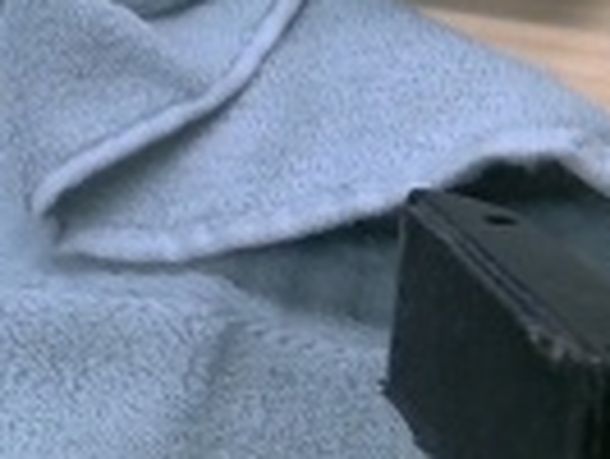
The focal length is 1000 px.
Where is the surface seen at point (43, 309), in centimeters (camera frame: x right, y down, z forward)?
(-5.1, 1.6, 18.8)

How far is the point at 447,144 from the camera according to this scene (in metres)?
0.189

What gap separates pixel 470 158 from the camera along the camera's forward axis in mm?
181

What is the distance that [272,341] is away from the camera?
184mm

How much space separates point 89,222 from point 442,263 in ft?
0.366

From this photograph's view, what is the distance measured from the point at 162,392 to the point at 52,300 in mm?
31

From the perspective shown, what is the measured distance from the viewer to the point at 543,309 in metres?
0.084

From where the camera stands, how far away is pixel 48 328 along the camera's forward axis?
0.606 feet

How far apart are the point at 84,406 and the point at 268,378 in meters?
0.033

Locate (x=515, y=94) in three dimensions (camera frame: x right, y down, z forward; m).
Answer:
(0.037, -0.025, 0.194)

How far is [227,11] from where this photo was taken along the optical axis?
0.223 metres

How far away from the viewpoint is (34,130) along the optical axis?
0.645 ft

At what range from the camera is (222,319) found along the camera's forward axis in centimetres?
18.4

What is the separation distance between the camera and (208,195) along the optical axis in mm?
196

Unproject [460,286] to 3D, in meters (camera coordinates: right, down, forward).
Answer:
(0.013, 0.005, 0.093)
